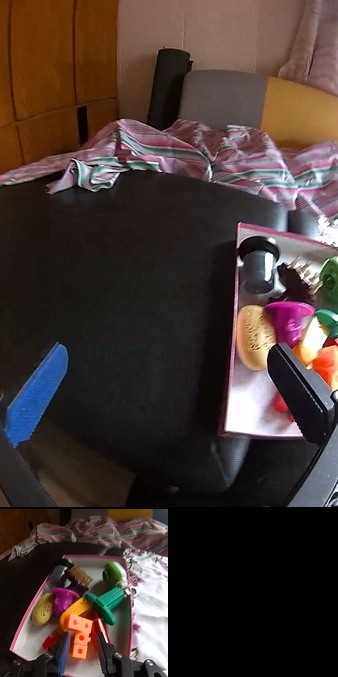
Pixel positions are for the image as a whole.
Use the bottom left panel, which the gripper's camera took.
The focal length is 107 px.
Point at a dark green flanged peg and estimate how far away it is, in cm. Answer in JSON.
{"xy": [104, 604], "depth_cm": 16.9}
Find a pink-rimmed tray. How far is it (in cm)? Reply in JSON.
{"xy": [28, 620], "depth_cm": 19.0}
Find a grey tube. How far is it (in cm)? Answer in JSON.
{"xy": [58, 574], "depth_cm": 22.8}
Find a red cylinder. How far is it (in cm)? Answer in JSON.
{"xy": [99, 629], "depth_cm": 16.2}
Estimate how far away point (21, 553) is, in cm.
46.5
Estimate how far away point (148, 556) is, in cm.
32.9
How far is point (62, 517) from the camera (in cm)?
84.1
